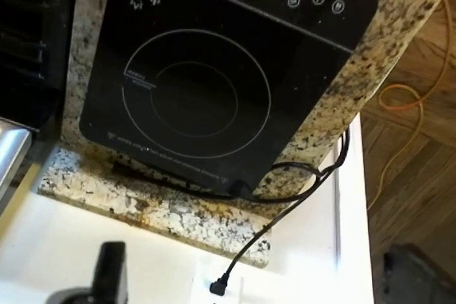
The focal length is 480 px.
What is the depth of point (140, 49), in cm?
61.2
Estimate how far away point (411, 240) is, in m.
2.167
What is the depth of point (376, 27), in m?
0.597
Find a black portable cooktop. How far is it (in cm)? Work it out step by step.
Position in the image: (221, 55)
Endpoints: (88, 89), (325, 89)
Span in the image = 325 − 88 = 237 px
Physical span ≈ 31.9 cm
Distance from the camera = focal length × physical span / span in the image = 480 × 31.9 / 237 = 64.6 cm
